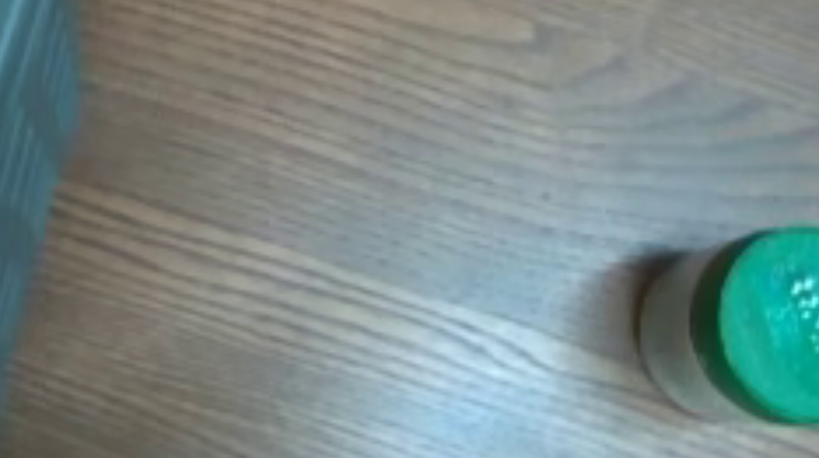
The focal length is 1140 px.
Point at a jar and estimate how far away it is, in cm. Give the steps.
Pixel: (775, 330)
Edges: (771, 232), (771, 417)
Apparent size = 417 - 232 = 185 px
True size ≈ 6.0 cm
Depth = focal length · true size / apparent size = 1140 · 6.0 / 185 = 37.0 cm
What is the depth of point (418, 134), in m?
0.465
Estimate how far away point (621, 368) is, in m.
0.451
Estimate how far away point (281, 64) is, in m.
0.466
